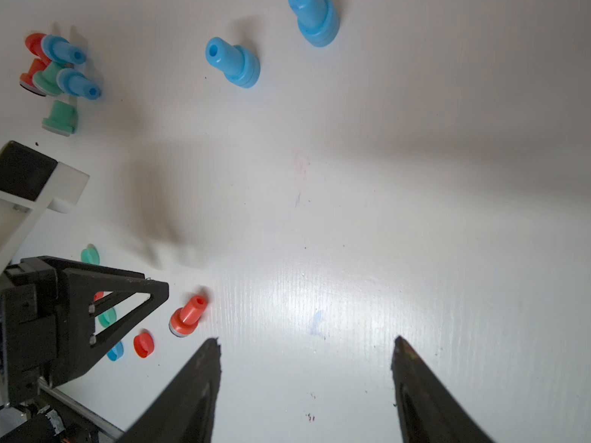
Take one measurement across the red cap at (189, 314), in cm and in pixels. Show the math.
Actual size ≈ 4.6 cm
Endpoints: (172, 332), (206, 299)
Size in pixels = √((206 − 172)² + (332 − 299)²) = 47 px
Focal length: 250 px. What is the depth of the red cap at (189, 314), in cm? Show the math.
Distance from the camera = focal length × actual size / size in pixels = 250 × 4.6 / 47 = 24.5 cm
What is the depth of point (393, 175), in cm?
17.4
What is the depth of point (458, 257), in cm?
16.5
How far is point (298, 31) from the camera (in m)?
0.19
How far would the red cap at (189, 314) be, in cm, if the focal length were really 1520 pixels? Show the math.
Distance from the camera = focal length × actual size / size in pixels = 1520 × 4.6 / 47 = 148.8 cm
